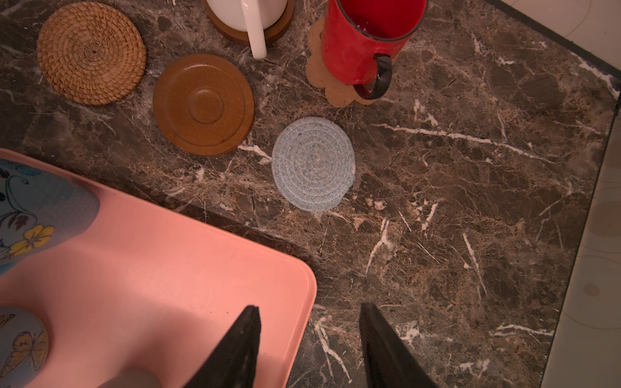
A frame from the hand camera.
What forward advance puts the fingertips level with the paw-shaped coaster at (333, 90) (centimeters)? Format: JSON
{"value_cm": 23.3}
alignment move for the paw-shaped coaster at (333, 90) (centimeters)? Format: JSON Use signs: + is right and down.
{"right_cm": 3.1, "down_cm": -7.2}
